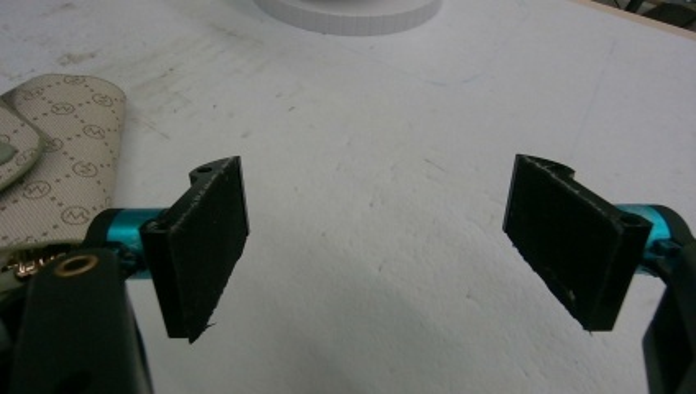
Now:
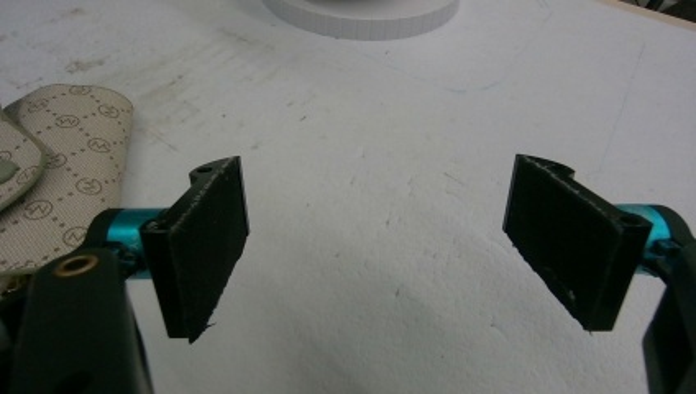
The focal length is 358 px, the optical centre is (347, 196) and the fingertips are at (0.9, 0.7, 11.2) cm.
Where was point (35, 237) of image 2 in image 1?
[34, 214]
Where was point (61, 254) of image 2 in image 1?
[59, 234]
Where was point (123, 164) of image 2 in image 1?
[117, 151]
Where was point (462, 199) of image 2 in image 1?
[442, 183]
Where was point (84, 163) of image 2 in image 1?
[80, 147]
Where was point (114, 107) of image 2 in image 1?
[107, 96]
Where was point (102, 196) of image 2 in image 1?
[98, 178]
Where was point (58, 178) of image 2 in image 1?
[55, 161]
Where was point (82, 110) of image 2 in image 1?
[77, 99]
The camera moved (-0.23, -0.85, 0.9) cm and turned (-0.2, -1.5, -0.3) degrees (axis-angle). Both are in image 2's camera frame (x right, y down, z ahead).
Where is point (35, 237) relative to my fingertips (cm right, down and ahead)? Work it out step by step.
Match in image 1: (34, 214)
Lens distortion: small
Without the rotation = (34, 214) rotated by (0.2, 1.5, 0.3) degrees = (50, 211)
Shift in y = 211 - 237 = -26 px
Pixels from centre = 211 - 196 = 15 px
Depth = (focal length · move down - pixels from centre · move ahead) / shift = (358 · (-0.85) - 15 · 0.9) / (-26) = (-304.3 - 13.5) / (-26) = -317.8 / (-26) = 12.2 cm
Right of the camera ≈ -10.8 cm
Down from the camera ≈ 1.4 cm
From the fingertips = (right, down, depth) - fingertips = (-10.8, 1.4, 12.2) - (0.9, 0.7, 11.2) = (-11.7, 0.7, 1.0) cm
If I closed now, would that point be between the fingertips? no
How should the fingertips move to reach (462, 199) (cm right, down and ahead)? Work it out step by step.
Match in image 1: (442, 183)
Lens distortion: small
Without the rotation = (442, 183) rotated by (0.2, 1.5, 0.3) degrees = (452, 182)
Shift in y = 182 - 199 = -17 px
Pixels from centre = 182 - 196 = -14 px
Depth = (focal length · move down - pixels from centre · move ahead) / shift = (358 · (-0.85) - (-14) · 0.9) / (-17) = (-304.3 - (-12.6)) / (-17) = -291.7 / (-17) = 17.2 cm
Right of the camera = (x - centre x) · depth / focal length = (462 - 347) · 17.2 / 358 = 5.5 cm
Down from the camera = (y - centre y) · depth / focal length = (199 - 196) · 17.2 / 358 = 0.1 cm
From the fingertips = (right, down, depth) - fingertips = (5.5, 0.1, 17.2) - (0.9, 0.7, 11.2) = (4.6, -0.6, 6.0) cm
If I closed now, would that point be between the fingertips? no
